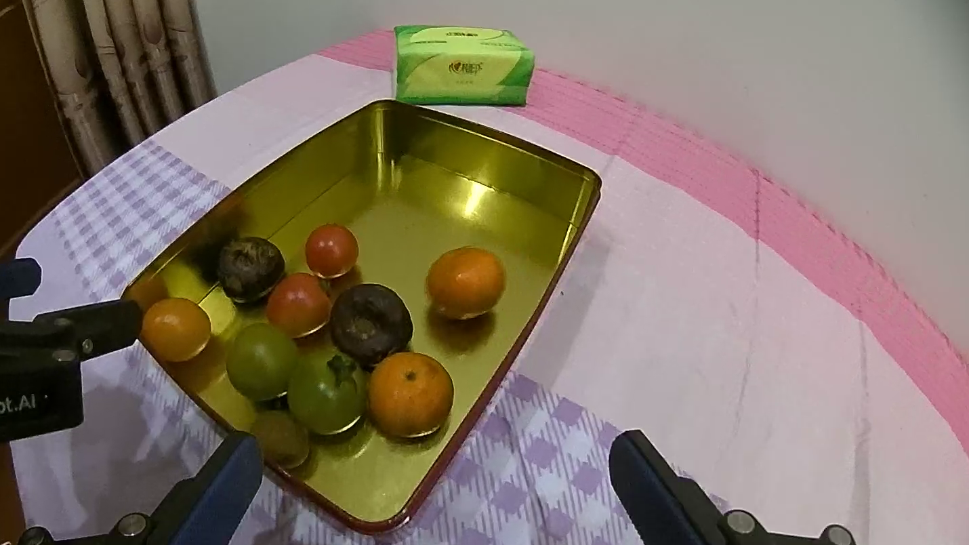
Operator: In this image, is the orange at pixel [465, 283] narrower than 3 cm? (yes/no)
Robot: No.
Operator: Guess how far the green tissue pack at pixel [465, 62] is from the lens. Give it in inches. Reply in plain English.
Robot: In this image, the depth of the green tissue pack at pixel [465, 62] is roughly 13.3 in.
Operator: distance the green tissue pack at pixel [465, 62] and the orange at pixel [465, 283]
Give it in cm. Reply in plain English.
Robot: From the green tissue pack at pixel [465, 62] to the orange at pixel [465, 283] it is 26.0 cm.
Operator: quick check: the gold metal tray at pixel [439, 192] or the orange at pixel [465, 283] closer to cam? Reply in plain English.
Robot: Measured from the camera, the closer of the gold metal tray at pixel [439, 192] and the orange at pixel [465, 283] is the orange.
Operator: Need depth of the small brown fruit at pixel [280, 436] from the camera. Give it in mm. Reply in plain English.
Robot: From the lens, the small brown fruit at pixel [280, 436] is about 162 mm away.
